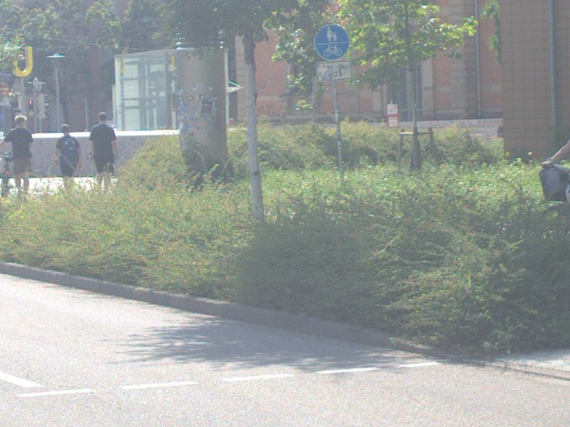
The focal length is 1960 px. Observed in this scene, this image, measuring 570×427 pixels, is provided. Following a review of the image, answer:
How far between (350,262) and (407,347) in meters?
1.92

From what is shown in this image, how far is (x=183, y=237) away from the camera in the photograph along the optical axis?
19891 millimetres

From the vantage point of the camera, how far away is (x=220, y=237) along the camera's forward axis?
1972 cm

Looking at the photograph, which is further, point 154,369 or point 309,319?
point 309,319

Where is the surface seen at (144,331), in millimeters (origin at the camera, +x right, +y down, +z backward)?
(-1168, 977, -16302)

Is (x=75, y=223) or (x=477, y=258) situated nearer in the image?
(x=477, y=258)

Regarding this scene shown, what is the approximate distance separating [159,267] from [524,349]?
7010mm

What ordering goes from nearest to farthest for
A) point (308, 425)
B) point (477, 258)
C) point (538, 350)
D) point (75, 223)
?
point (308, 425)
point (538, 350)
point (477, 258)
point (75, 223)

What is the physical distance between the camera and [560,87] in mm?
40945

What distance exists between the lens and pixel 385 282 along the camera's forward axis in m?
15.1

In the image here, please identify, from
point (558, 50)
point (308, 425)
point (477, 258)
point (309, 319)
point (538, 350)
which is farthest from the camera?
point (558, 50)

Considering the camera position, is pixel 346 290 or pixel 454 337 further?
pixel 346 290

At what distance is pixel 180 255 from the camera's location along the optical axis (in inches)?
755

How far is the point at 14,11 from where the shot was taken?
1129 inches

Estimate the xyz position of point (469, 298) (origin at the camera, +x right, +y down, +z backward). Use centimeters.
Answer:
(130, 59, -1378)

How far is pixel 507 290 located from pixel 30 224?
475 inches

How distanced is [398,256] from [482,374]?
197cm

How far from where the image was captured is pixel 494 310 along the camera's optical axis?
13.8 metres

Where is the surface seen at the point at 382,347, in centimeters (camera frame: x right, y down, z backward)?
(72, 99, -1462)

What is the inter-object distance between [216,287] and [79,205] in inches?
244

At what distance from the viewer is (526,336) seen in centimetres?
1356

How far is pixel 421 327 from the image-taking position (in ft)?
46.9

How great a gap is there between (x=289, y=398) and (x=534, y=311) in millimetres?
2579
